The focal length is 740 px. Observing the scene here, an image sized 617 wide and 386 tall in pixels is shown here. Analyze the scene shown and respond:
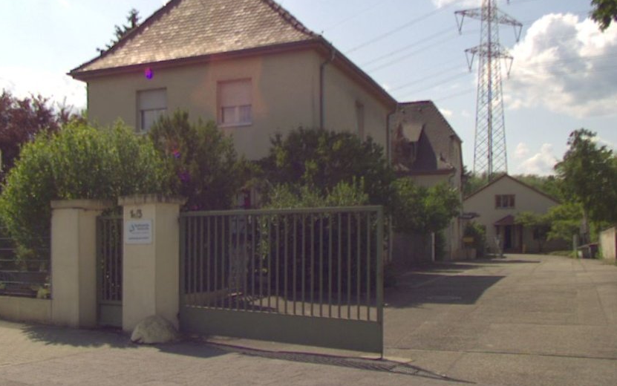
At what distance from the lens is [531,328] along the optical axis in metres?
12.7

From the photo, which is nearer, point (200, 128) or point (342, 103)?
point (200, 128)

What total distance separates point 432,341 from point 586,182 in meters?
50.1

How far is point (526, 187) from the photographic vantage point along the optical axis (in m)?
79.7

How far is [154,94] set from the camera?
24318 mm

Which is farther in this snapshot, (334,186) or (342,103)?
(342,103)

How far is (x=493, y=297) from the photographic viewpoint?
17.9 m

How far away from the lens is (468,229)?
6276cm

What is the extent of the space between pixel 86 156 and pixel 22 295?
280cm

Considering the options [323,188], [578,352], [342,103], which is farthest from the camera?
[342,103]

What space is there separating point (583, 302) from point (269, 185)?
7838 mm

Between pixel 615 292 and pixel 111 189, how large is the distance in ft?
38.6

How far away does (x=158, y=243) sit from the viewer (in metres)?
11.1

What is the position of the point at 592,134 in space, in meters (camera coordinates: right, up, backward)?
(20.68, 4.11, -58.86)

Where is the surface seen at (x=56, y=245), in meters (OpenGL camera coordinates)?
(-4.32, -0.87, -12.22)

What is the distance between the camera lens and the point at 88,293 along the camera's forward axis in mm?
12094

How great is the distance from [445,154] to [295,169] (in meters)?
35.1

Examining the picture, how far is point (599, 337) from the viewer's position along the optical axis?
11.8 m

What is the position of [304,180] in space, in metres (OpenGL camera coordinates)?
(-0.13, 0.32, -19.62)

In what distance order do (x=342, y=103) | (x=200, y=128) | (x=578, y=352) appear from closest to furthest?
(x=578, y=352) < (x=200, y=128) < (x=342, y=103)

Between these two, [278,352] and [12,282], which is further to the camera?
[12,282]

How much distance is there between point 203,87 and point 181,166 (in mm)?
8830

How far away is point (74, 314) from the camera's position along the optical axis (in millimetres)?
11896
